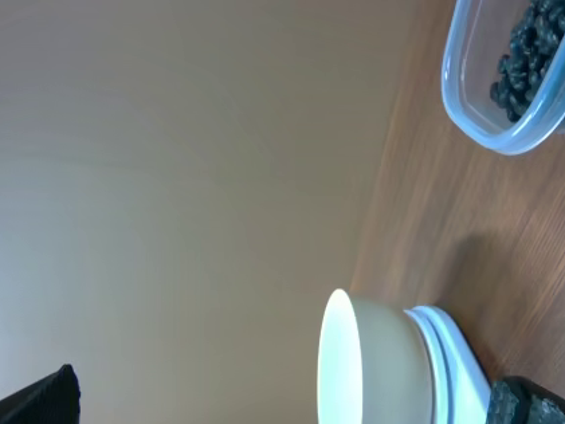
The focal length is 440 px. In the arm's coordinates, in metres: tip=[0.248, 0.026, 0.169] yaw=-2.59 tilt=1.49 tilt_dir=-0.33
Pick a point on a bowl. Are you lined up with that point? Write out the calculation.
Bowl: at (369, 384)
Spot straight below the gripper: right of the picture
Offset right in the picture ≈ -0.211 m
Offset up in the picture ≈ 0.030 m
Picture right, in the arm's axes = (cos(yaw), sin(yaw)) = (cos(-2.59), sin(-2.59)) = (-0.852, -0.524)
Picture up, in the arm's axes = (-sin(yaw), cos(yaw)) = (0.524, -0.852)
Move = offset right * picture right + offset up * picture up = -0.211 * (-0.852, -0.524) + 0.030 * (0.524, -0.852) = (0.195, 0.085) m
New position = tip + move = (0.248, 0.026) + (0.195, 0.085) = (0.443, 0.111) m
Distance to move = sqrt(0.195^2 + 0.085^2) = 0.213 m
Lined up (within 0.02 m)? 0.213 >= 0.02, so no
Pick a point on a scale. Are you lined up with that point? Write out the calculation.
Scale: at (455, 389)
Spot straight below the gripper: right of the picture
Offset right in the picture ≈ -0.229 m
Offset up in the picture ≈ 0.030 m
Picture right, in the arm's axes = (cos(yaw), sin(yaw)) = (cos(-2.59), sin(-2.59)) = (-0.852, -0.524)
Picture up, in the arm's axes = (-sin(yaw), cos(yaw)) = (0.524, -0.852)
Move = offset right * picture right + offset up * picture up = -0.229 * (-0.852, -0.524) + 0.030 * (0.524, -0.852) = (0.211, 0.094) m
New position = tip + move = (0.248, 0.026) + (0.211, 0.094) = (0.459, 0.120) m
Distance to move = sqrt(0.211^2 + 0.094^2) = 0.231 m
Lined up (within 0.02 m)? 0.231 >= 0.02, so no
